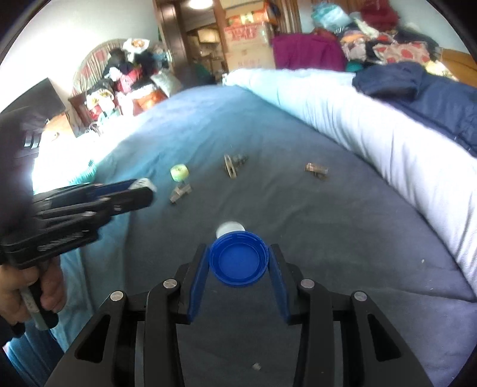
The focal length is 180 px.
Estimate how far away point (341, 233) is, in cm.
17.7
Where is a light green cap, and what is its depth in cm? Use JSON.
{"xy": [179, 172], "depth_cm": 29.1}
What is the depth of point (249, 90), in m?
0.708
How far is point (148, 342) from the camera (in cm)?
4.1
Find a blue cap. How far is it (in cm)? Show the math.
Position in the image: (238, 262)
Opposite edges: (220, 281), (253, 233)
Size in pixels = √((253 − 220)² + (281 − 233)²) = 58 px
Actual size ≈ 3.8 cm
Depth = focal length × actual size ÷ size in pixels = 180 × 3.8 ÷ 58 = 11.8 cm
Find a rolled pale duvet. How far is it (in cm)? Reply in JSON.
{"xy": [372, 119], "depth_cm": 21.0}
